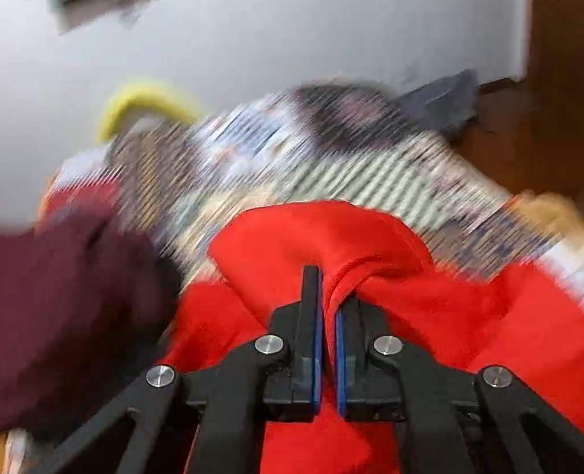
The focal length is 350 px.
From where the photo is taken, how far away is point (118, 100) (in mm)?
1114

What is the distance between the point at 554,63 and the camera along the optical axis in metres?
1.29

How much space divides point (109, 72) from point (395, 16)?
1.19m

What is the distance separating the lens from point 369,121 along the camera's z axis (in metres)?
0.63

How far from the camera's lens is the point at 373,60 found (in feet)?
4.45

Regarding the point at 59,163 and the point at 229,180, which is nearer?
the point at 229,180

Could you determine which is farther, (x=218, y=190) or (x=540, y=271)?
(x=218, y=190)

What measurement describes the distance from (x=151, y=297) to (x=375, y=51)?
4.709 ft

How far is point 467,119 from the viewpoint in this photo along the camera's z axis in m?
1.33

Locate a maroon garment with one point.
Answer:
[31, 322]

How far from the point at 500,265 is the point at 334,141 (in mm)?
356

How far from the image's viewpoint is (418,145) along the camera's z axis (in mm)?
590

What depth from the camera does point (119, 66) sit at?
1034mm

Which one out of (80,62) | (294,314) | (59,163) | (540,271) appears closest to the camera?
(294,314)

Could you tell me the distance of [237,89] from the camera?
125.7 centimetres

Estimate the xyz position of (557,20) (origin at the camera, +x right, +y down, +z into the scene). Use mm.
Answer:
(1336, -1054, 1123)

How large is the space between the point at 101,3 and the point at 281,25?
682 mm

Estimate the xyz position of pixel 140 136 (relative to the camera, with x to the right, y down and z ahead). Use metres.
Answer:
(-0.303, -0.187, 0.625)
